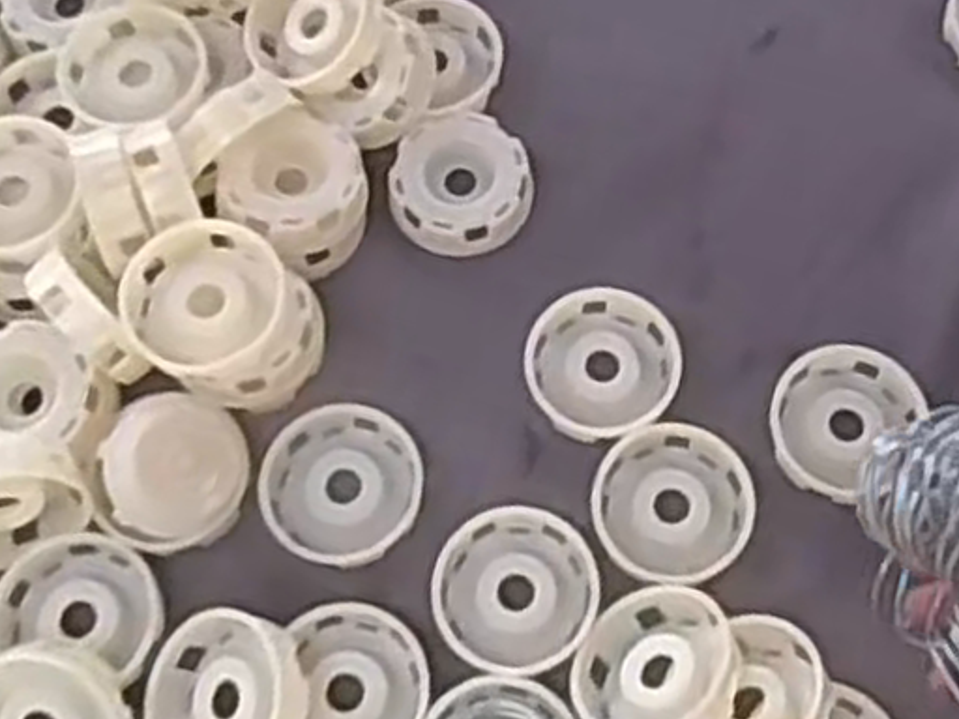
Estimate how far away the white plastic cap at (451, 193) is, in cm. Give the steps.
Opposite edges: (386, 184), (535, 184)
Real size ≈ 6.9 cm
Apparent size = 535 - 386 = 149 px
Focal length ≈ 1380 px
Depth = focal length × real size / apparent size = 1380 × 6.9 / 149 = 63.9 cm
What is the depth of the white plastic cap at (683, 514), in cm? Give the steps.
Opposite edges: (589, 504), (757, 504)
Real size ≈ 7.1 cm
Apparent size = 757 - 589 = 168 px
Depth = focal length × real size / apparent size = 1380 × 7.1 / 168 = 58.3 cm
